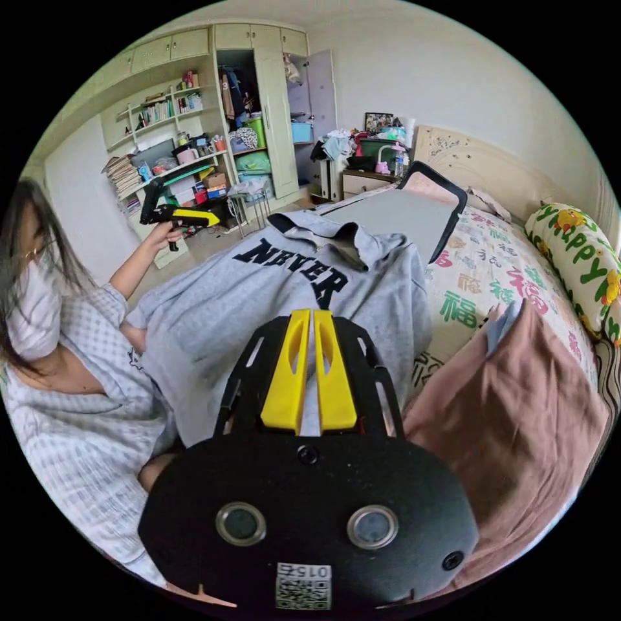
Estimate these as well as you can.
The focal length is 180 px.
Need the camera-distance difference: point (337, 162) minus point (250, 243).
Around 0.983 m deeper.

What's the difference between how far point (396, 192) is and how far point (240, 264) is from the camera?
Approximately 0.527 m.

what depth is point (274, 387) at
0.070 m or so.

